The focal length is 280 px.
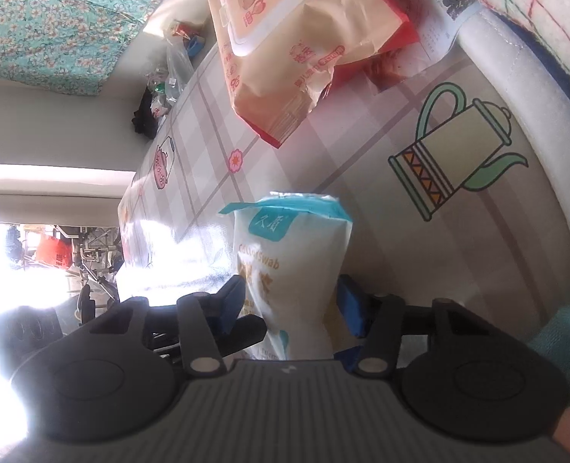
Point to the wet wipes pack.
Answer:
(285, 58)

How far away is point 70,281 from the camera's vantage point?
2152mm

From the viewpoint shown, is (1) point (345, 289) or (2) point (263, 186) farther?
(2) point (263, 186)

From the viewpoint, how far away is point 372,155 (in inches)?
5.65

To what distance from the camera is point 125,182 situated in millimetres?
1573

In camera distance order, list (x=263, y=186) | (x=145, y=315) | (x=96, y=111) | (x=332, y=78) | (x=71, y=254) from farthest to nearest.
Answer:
(x=71, y=254), (x=96, y=111), (x=263, y=186), (x=332, y=78), (x=145, y=315)

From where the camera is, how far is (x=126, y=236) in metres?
0.522

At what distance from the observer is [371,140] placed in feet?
0.469

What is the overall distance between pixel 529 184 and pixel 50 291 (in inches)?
122.54

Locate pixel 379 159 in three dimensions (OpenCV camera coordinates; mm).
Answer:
(50, -37, 141)

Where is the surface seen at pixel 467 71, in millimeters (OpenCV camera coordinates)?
(88, -75, 99)

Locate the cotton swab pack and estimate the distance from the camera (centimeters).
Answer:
[293, 271], 12.2 centimeters

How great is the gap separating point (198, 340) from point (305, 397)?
0.106 feet

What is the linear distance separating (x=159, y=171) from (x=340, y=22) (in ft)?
1.068

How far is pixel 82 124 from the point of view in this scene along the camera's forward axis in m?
1.345

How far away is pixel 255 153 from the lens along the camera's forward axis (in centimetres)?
21.3

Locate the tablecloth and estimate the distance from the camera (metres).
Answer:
[380, 230], 0.142 metres

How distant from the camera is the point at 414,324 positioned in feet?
0.265

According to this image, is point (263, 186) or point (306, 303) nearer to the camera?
point (306, 303)
